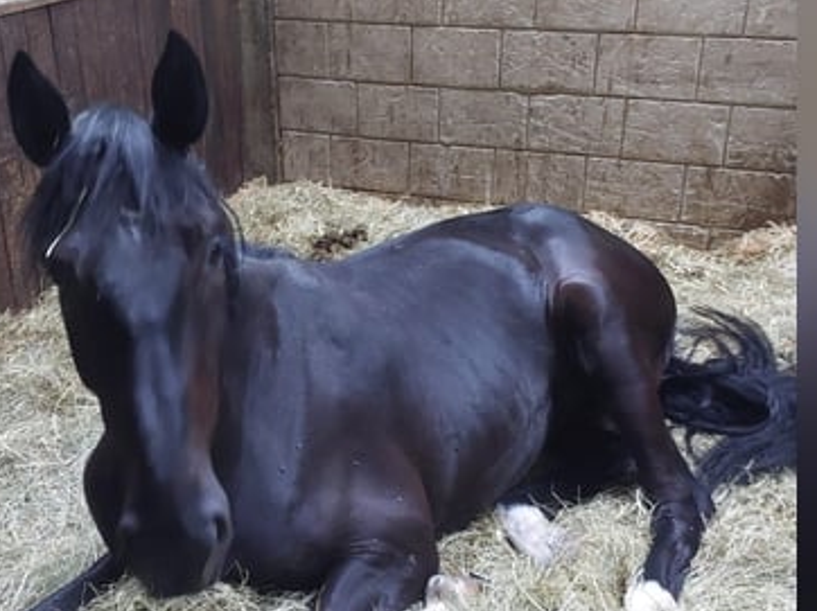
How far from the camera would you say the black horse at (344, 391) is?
The camera is 223.3 cm from the black horse at (344, 391).
